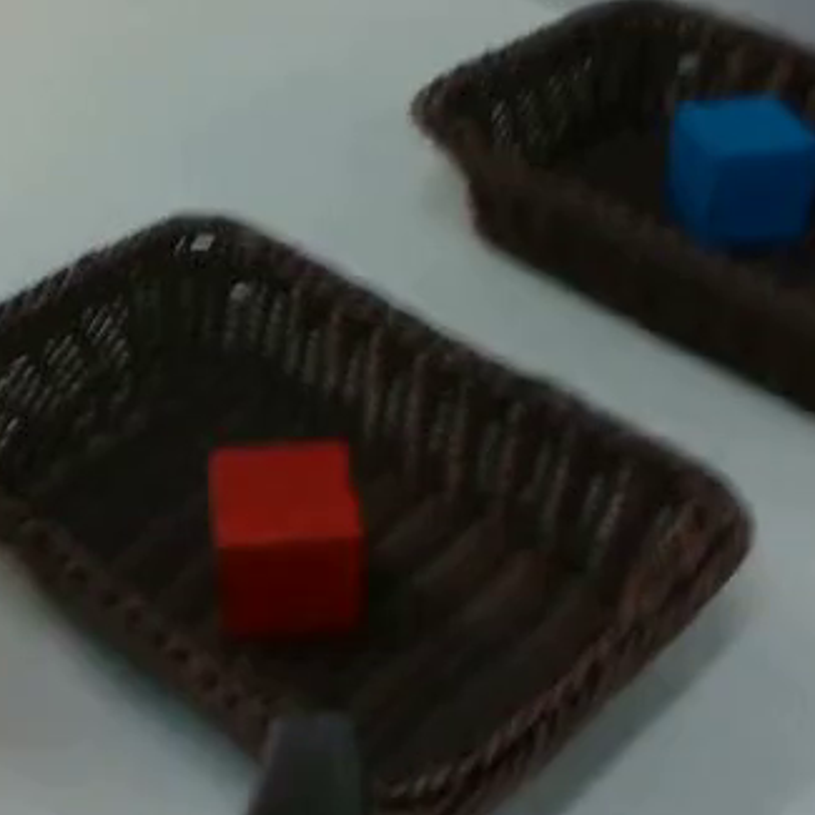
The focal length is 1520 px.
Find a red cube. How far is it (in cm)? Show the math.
Position in the image: (284, 507)
Edge pixels: (280, 446), (297, 636)
Size in pixels = √((297 − 280)² + (636 − 446)²) = 191 px
Actual size ≈ 6.7 cm
Depth = focal length × actual size ÷ size in pixels = 1520 × 6.7 ÷ 191 = 53.3 cm
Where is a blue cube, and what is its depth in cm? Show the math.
Position in the image: (746, 161)
Edge pixels: (746, 99), (746, 247)
Size in pixels = 247 − 99 = 148 px
Actual size ≈ 6.8 cm
Depth = focal length × actual size ÷ size in pixels = 1520 × 6.8 ÷ 148 = 69.8 cm
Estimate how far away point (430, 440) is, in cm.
59.8
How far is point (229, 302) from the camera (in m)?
0.661
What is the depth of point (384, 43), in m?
0.926
